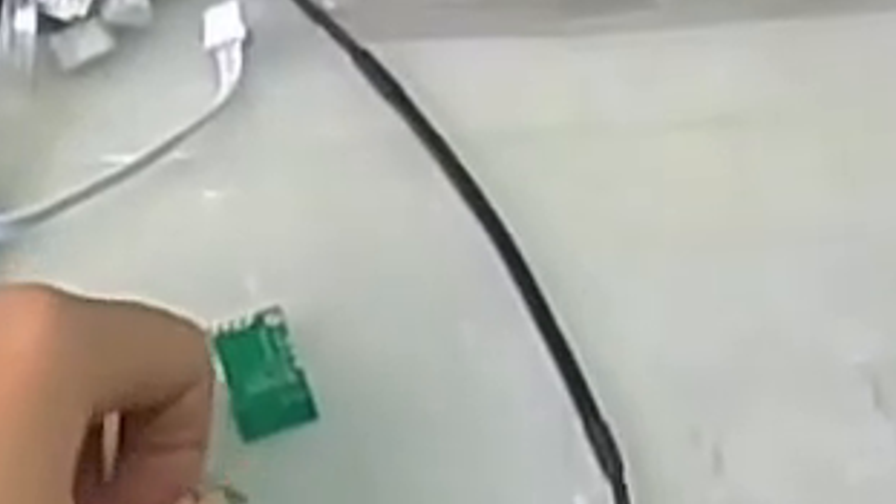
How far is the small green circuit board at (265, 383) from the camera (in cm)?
39.2
